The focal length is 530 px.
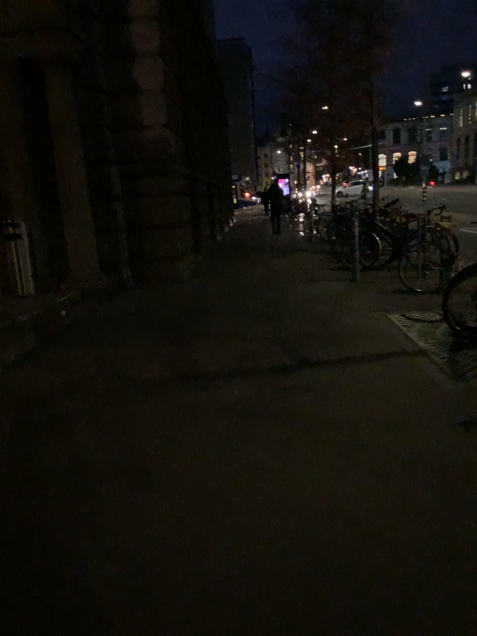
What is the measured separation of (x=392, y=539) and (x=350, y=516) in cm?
21

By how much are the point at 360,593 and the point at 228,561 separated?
52 cm

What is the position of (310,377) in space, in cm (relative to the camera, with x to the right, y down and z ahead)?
(57, 52, 408)

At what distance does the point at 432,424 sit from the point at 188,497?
1.57m

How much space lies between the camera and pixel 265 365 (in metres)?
4.40

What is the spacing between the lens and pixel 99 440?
3.19m

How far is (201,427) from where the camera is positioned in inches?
130

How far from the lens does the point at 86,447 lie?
3.10 meters

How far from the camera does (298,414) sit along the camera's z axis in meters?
3.43

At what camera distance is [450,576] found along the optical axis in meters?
1.97

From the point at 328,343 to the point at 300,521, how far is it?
107 inches

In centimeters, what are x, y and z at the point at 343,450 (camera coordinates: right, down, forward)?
(59, 77, 294)

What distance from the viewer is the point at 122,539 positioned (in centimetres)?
226

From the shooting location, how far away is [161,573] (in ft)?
6.69

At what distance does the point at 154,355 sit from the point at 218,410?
1.39 meters

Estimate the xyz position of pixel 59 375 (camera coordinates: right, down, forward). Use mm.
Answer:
(-1489, 537, 4410)

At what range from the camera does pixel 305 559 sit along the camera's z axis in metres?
2.09
